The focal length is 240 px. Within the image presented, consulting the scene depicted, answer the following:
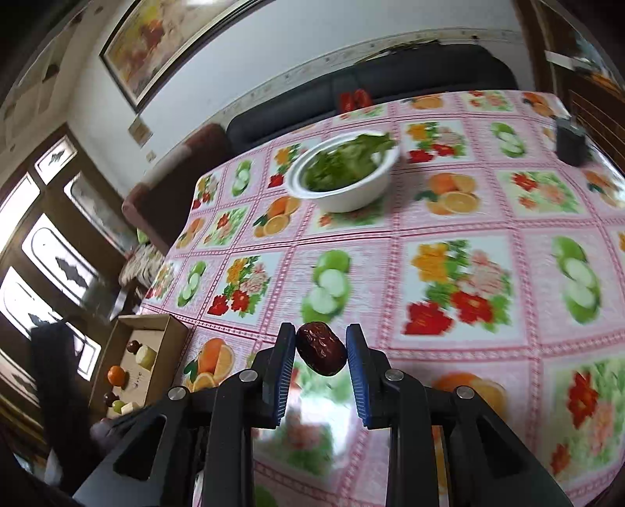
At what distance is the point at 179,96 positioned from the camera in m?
1.355

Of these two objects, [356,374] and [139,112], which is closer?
[356,374]

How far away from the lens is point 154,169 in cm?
114.0

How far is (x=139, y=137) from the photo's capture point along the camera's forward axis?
5.588 ft

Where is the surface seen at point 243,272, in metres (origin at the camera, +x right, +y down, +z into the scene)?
(-0.101, 0.006, 0.310)

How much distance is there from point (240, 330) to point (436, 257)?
21.4 centimetres

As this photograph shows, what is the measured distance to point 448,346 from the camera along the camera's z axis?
15.2cm

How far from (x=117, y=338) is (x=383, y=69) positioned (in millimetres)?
1511

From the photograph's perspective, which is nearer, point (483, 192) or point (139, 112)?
point (483, 192)

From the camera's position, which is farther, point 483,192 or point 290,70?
point 290,70

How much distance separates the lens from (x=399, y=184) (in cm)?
28.4

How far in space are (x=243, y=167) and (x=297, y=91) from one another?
1.119 meters

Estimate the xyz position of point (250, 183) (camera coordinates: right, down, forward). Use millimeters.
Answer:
(-136, -169, 442)

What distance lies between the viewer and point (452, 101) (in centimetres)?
29.6

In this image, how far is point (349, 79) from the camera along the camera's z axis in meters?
1.002

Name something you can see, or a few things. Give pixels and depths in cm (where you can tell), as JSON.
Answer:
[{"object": "dark red date", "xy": [321, 348], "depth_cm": 11.5}, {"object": "small dark container", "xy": [571, 142]}, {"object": "open cardboard box", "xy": [172, 331], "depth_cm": 26.2}, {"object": "tangerine", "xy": [116, 375]}, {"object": "tabletop", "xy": [461, 234], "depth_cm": 20.1}, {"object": "white bowl", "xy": [351, 195], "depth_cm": 24.7}]

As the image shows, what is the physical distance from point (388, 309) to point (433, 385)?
0.075m

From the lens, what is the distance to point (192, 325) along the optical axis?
29.5 centimetres
